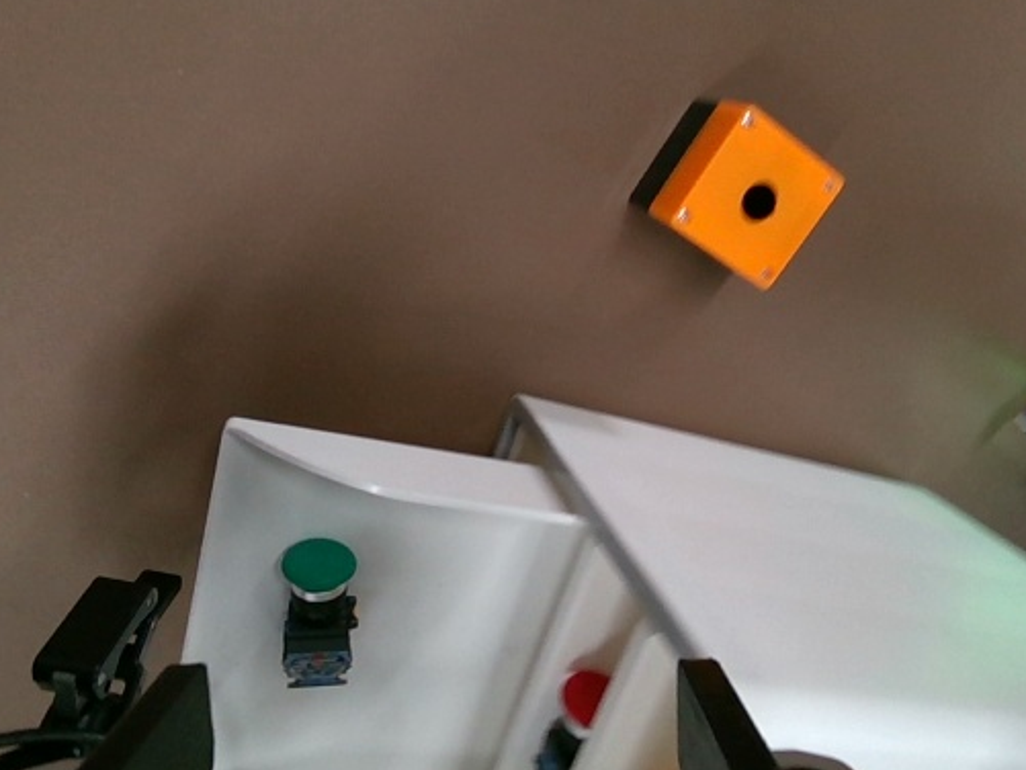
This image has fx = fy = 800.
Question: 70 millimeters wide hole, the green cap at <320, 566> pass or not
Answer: Yes.

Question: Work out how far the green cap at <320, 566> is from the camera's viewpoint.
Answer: Seen from the camera, the green cap at <320, 566> lies at a depth of 42.0 centimeters.

